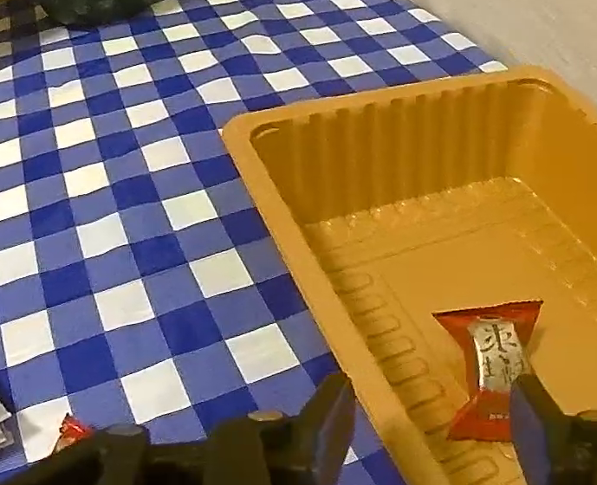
Estimate the distance that separates the orange tray seen at (314,133) and the blue checked counter seen at (107,168). Use centimeters. -> My estimate is 15.1 cm.
Find the depth of the red-wrapped candy seen at (492,367). Use centimeters. -> About 26.5 cm.
Pick the nearer of the blue checked counter seen at (107,168) and the orange tray seen at (314,133). -> The orange tray is closest.
Who's farther from the camera here, the surface at (489,270) or the surface at (405,66)? -> The surface at (405,66) is more distant.
Which is closer to where the photo was taken from, the surface at (19,161) or the surface at (418,54)? -> That would be the surface at (19,161).
Would you say the surface at (114,292) sits under 20 cm away from the camera? -> no
